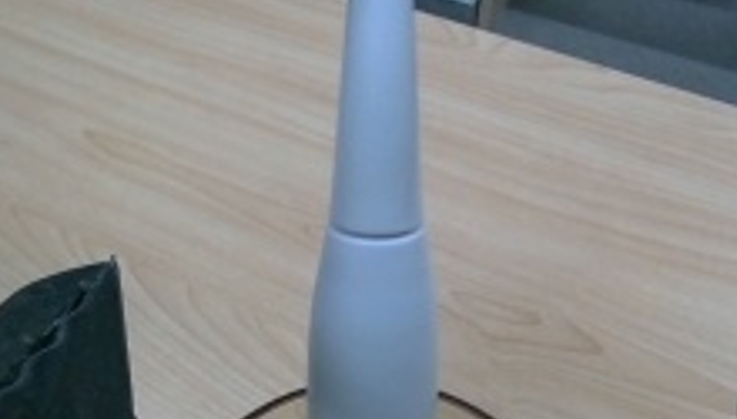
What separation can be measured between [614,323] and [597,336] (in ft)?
0.03

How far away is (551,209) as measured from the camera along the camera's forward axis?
1.069ft

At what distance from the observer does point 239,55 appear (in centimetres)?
40.0

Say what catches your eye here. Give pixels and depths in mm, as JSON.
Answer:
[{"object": "white electric toothbrush", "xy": [376, 249], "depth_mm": 113}]

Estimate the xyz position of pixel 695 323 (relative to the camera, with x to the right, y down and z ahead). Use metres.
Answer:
(0.130, 0.045, 0.285)

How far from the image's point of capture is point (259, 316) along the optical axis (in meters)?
0.28

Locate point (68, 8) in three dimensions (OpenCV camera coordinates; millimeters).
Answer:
(-173, -116, 427)

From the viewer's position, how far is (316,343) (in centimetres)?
12.1

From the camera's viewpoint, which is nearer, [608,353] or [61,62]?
[608,353]

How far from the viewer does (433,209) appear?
1.059 feet

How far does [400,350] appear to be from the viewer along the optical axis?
11.6cm

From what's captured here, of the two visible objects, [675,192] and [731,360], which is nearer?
[731,360]

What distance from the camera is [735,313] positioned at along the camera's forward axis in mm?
289

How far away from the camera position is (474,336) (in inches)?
10.89

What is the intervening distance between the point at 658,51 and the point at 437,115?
49.67 inches

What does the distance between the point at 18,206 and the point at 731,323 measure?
30.1cm

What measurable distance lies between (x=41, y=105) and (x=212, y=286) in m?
0.15

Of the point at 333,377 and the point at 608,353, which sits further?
the point at 608,353
